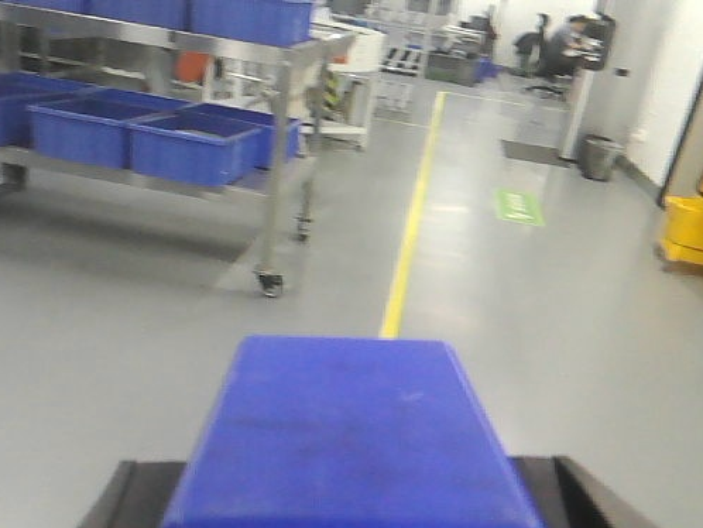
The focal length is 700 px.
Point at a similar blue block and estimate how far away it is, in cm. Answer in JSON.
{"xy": [189, 147], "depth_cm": 232.9}
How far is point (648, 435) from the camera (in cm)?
200.5
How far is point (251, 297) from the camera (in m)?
2.493
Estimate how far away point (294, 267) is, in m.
2.800
